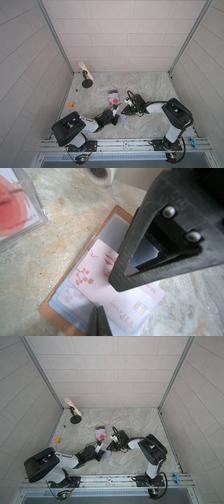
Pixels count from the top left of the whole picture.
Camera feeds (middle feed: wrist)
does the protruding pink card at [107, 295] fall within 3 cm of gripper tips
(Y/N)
Y.

